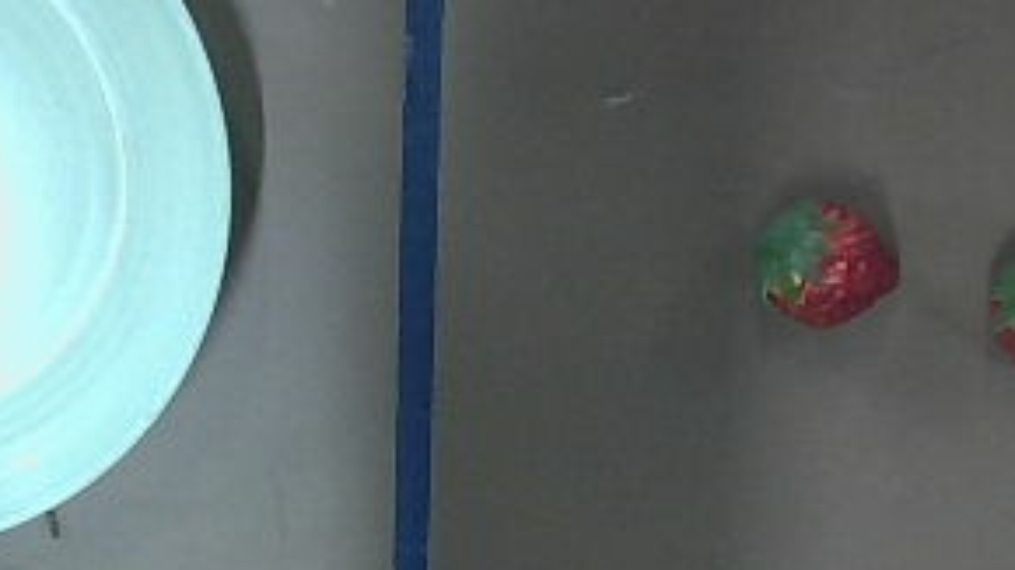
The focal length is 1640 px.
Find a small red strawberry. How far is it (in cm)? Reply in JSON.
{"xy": [827, 267], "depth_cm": 40.7}
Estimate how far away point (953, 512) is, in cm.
45.3
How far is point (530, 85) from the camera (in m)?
0.424
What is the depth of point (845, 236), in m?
0.407
